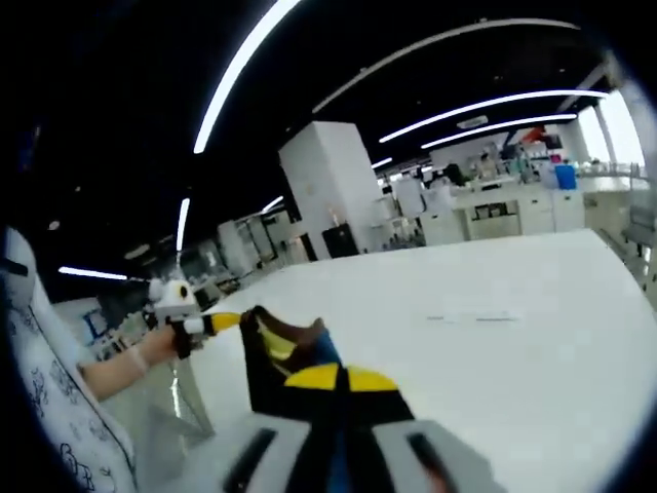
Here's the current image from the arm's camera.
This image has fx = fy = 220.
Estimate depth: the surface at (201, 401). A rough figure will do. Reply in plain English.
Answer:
Relative to the camera, the surface at (201, 401) sits at a depth of 45 cm.
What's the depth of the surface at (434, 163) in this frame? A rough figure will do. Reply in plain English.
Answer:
The surface at (434, 163) sits 552 cm from the camera.
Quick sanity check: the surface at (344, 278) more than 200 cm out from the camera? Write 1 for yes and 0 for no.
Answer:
0
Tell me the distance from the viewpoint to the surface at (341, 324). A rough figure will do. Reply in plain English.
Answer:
The distance between the lens and the surface at (341, 324) is 67 cm.
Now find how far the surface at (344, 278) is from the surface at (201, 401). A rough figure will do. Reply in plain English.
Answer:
distance from the surface at (201, 401) to the surface at (344, 278) is roughly 83 cm
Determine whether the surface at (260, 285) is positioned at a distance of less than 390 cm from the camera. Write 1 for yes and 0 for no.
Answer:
1
